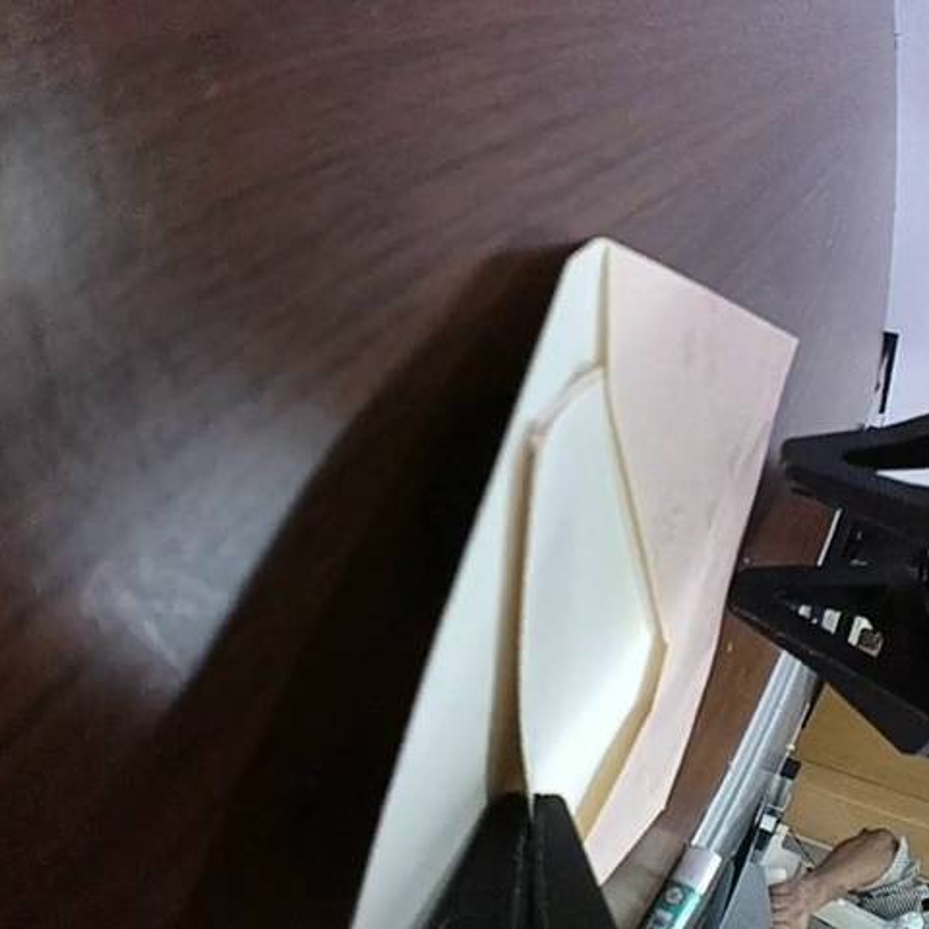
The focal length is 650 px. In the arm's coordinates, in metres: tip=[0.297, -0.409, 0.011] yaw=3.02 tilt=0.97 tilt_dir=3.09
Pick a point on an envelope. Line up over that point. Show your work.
Envelope: at (573, 649)
Spot straight below the gripper: (501, 806)
Gap right in the image ≈ 0.020 m
Gap up in the image ≈ 0.021 m
Image right, in the arm's axes = (cos(yaw), sin(yaw)) = (cos(3.02), sin(3.02)) = (-0.993, 0.121)
Image up, in the arm's axes = (-sin(yaw), cos(yaw)) = (-0.121, -0.993)
Move = gap right × image right + gap up × image up = 0.020 × (-0.993, 0.121) + 0.021 × (-0.121, -0.993) = (-0.022, -0.018) m
New position = tip + move = (0.297, -0.409) + (-0.022, -0.018) = (0.275, -0.427) m
Length of the move = √((-0.022)² + (-0.018)²) = 0.028 m
Lined up before the move (within 0.02 m)? 0.028 ≥ 0.02, so no
